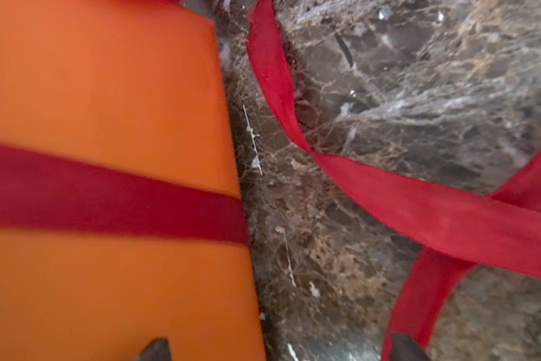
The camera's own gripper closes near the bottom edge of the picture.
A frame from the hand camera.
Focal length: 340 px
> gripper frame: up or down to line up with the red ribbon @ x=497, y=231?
up
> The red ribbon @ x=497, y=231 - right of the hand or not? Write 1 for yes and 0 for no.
1
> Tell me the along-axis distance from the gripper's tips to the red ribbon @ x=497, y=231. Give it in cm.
1.4 cm
